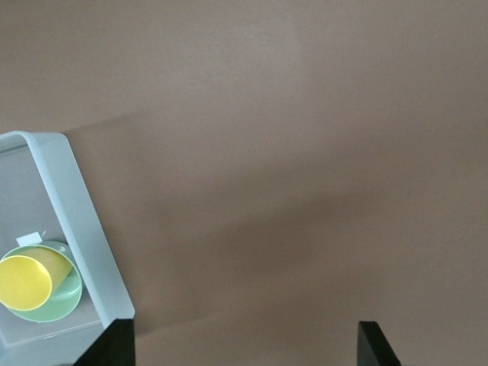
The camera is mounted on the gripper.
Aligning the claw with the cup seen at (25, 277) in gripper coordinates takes 293 mm to the left and 79 mm down.
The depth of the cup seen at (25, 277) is 460 mm.
